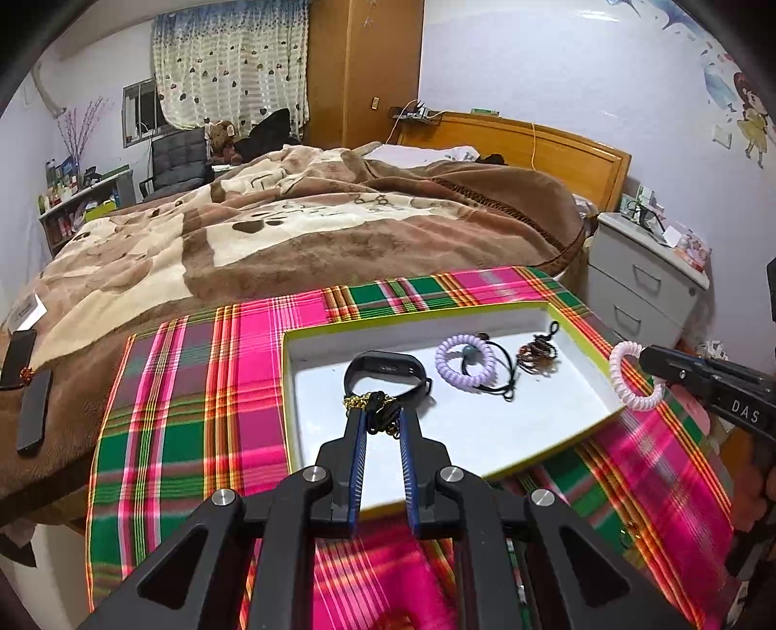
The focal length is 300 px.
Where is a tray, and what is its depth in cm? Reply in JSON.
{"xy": [491, 436], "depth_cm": 20.5}
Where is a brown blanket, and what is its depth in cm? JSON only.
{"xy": [303, 219], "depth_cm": 66.1}
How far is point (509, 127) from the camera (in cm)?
109.4
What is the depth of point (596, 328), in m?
0.327
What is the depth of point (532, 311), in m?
0.300
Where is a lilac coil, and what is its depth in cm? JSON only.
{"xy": [456, 379], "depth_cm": 23.8}
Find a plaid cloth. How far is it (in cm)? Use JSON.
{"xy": [192, 418], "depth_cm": 19.6}
